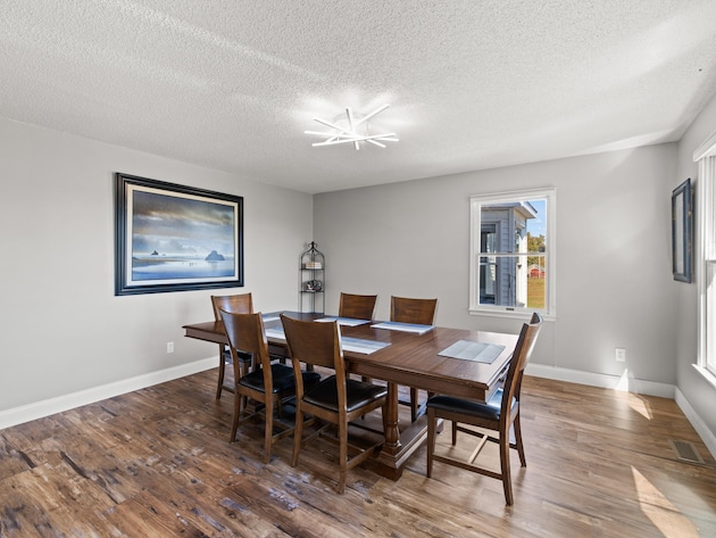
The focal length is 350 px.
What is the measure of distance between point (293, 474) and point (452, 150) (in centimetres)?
313

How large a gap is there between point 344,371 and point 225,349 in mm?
1791

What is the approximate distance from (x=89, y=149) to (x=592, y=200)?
497 centimetres

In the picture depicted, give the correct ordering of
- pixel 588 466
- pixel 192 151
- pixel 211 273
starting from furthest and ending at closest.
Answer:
pixel 211 273 → pixel 192 151 → pixel 588 466

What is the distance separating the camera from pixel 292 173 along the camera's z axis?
4488 millimetres

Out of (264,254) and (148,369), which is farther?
(264,254)

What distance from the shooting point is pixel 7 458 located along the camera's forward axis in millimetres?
2330

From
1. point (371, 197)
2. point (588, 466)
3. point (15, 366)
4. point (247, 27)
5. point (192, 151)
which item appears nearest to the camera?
point (247, 27)

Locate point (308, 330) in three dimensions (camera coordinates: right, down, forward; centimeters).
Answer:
(-28, 35, 201)

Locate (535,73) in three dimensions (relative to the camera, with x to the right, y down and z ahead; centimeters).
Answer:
(106, -117, 211)

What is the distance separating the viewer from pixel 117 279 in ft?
11.4

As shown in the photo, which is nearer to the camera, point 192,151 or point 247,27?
point 247,27

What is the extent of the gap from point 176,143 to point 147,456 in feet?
8.82

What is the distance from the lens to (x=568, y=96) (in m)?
2.40

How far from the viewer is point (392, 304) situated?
341 centimetres

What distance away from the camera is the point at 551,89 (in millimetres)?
2307

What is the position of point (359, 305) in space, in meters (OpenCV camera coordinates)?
(0.02, 0.36, 3.51)

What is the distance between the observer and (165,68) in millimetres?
2071

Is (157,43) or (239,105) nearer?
(157,43)

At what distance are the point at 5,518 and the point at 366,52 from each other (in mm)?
3056

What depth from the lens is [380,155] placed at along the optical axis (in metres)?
3.73

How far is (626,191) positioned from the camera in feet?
11.6

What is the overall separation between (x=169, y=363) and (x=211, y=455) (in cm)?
192
